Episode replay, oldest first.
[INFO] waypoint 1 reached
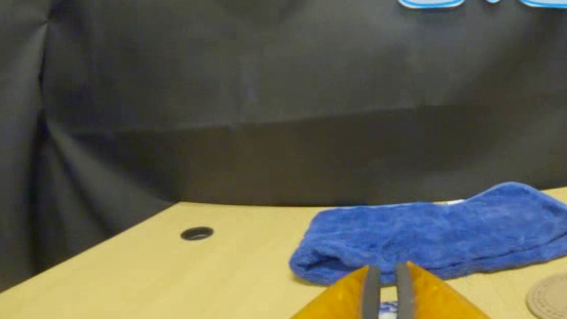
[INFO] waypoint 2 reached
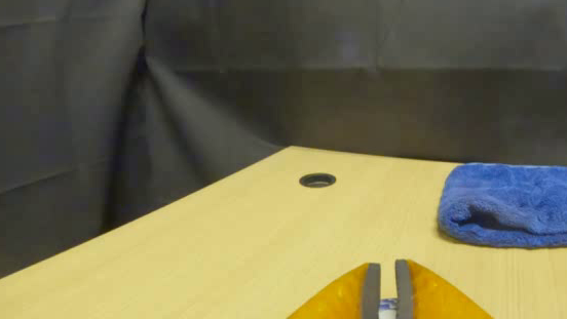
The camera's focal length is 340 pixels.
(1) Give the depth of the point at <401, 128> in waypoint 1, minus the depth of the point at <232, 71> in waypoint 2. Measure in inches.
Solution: -5.9 inches
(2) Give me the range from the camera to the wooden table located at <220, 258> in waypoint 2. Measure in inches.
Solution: 13.3 inches
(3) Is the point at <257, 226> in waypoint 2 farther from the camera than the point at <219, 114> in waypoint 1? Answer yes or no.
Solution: no
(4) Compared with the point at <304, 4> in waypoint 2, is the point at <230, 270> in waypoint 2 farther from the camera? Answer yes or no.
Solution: no
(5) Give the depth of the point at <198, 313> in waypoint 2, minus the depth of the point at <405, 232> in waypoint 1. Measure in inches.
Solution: -5.1 inches
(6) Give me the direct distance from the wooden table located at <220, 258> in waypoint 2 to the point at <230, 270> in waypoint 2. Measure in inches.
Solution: 1.1 inches
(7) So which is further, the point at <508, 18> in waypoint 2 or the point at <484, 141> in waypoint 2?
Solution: the point at <484, 141> in waypoint 2
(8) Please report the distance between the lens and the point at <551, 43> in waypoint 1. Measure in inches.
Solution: 16.3 inches
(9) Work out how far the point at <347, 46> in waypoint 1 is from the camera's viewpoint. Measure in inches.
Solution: 21.4 inches
